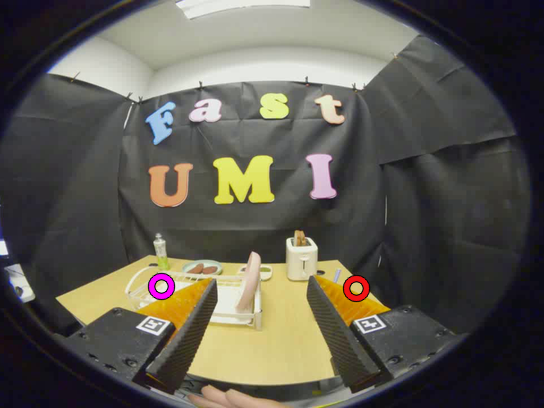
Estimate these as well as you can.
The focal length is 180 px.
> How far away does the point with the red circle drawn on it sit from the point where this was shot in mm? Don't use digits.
Five hundred thirty-three millimetres
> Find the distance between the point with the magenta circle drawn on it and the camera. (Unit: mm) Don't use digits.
Five hundred thirty millimetres
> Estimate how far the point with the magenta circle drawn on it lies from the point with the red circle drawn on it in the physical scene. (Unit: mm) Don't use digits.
Seven hundred nineteen millimetres
